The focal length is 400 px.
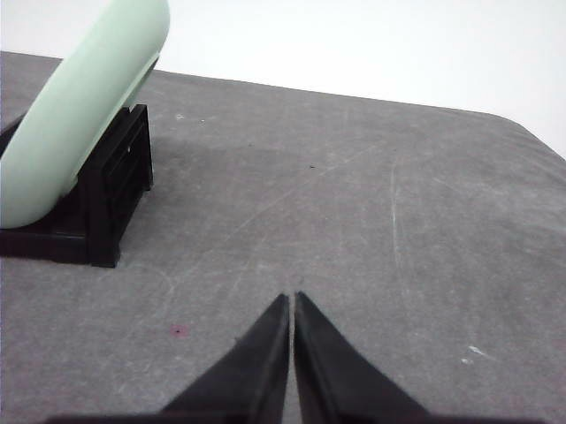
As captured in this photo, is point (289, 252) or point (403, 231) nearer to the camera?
point (289, 252)

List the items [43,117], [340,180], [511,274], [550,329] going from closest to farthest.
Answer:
[43,117], [550,329], [511,274], [340,180]

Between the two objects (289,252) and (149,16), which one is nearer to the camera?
(149,16)

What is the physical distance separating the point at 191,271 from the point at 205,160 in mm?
176

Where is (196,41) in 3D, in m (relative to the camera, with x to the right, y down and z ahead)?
(-0.151, -0.274, 0.646)

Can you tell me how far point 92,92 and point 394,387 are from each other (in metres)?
0.201

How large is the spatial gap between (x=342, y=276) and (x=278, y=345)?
21.8 centimetres

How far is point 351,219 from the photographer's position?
373mm

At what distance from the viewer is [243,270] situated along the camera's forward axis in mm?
299

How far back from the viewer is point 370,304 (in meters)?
0.286

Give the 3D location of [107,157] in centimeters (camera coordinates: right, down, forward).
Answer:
(-11.7, -3.4, 25.7)

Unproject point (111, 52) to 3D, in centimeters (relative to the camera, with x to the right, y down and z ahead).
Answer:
(-9.4, -8.3, 21.1)

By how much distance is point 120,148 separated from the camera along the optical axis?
11.20 inches

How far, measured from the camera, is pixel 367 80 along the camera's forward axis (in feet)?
2.198

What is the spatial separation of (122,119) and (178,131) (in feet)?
0.599

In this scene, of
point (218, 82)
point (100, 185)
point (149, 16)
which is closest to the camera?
point (149, 16)

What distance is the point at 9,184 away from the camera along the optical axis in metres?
0.209

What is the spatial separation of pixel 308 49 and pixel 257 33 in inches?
3.30

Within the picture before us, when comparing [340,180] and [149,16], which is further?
[340,180]

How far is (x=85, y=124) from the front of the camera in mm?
210

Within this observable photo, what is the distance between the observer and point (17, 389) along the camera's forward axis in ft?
0.671

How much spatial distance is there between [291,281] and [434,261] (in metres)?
0.128

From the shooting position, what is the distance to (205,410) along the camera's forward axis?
70 millimetres
